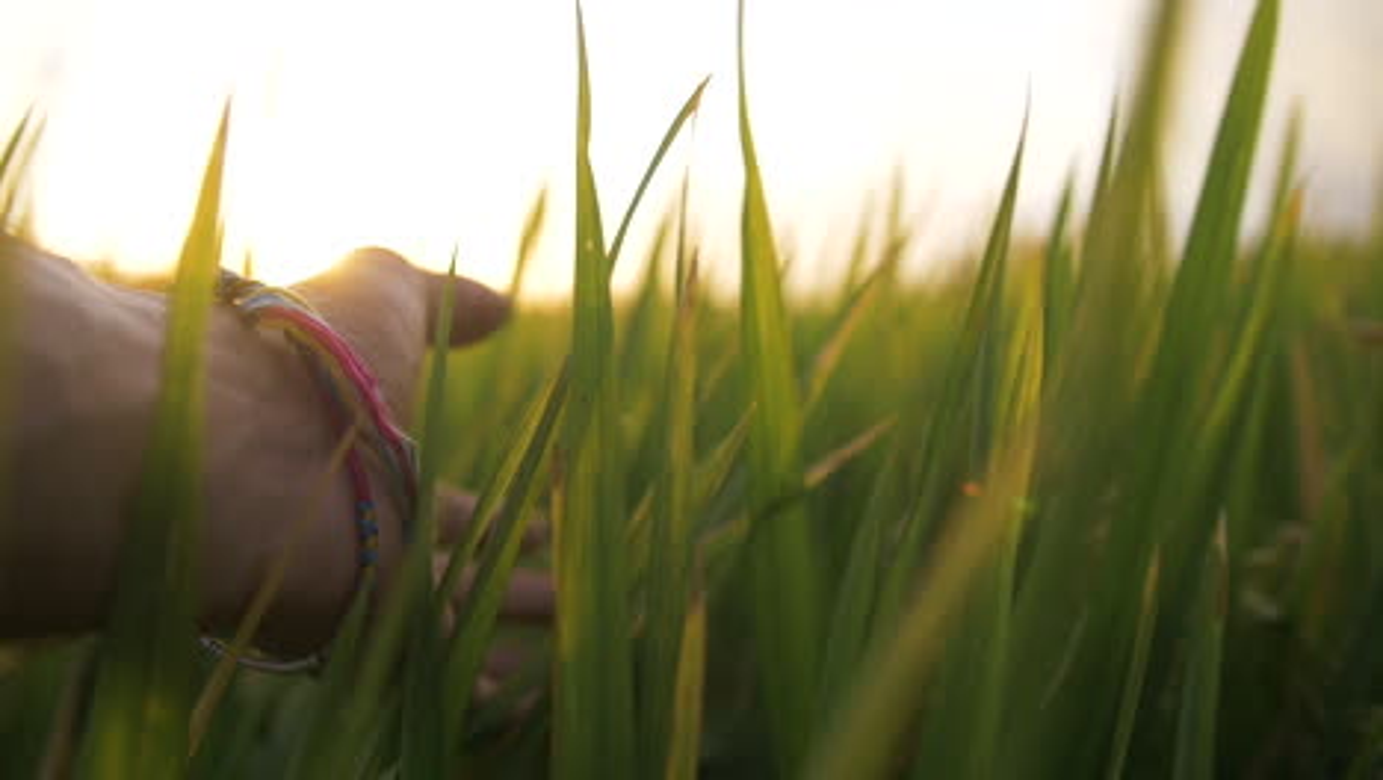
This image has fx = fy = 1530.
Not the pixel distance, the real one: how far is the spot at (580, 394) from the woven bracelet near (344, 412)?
4.4 cm
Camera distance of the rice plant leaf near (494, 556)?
25.0 cm
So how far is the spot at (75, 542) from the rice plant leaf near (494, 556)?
6.4 cm
